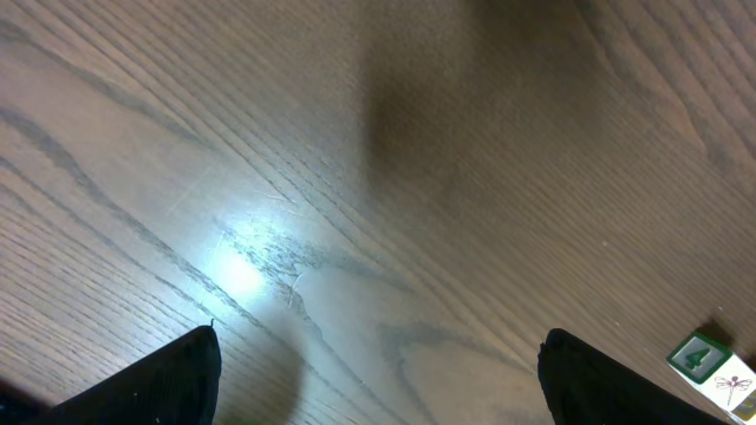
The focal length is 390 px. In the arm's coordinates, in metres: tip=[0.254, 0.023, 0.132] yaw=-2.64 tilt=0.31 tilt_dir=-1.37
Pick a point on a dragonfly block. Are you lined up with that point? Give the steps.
Dragonfly block: pixel (704, 361)
Going straight down, the gripper lands at: (358, 231)
Offset right in the picture ≈ 0.224 m
Offset up in the picture ≈ -0.084 m
Picture right, in the arm's axes = (cos(yaw), sin(yaw)) = (cos(-2.64), sin(-2.64)) = (-0.877, -0.481)
Picture up, in the arm's axes = (-sin(yaw), cos(yaw)) = (0.481, -0.877)
Move = offset right × picture right + offset up × picture up = 0.224 × (-0.877, -0.481) + (-0.084) × (0.481, -0.877) = (-0.237, -0.034) m
New position = tip + move = (0.254, 0.023) + (-0.237, -0.034) = (0.017, -0.011) m
Distance to move = √((-0.237)² + (-0.034)²) = 0.239 m
Lined up (within 0.02 m)? 0.239 ≥ 0.02, so no
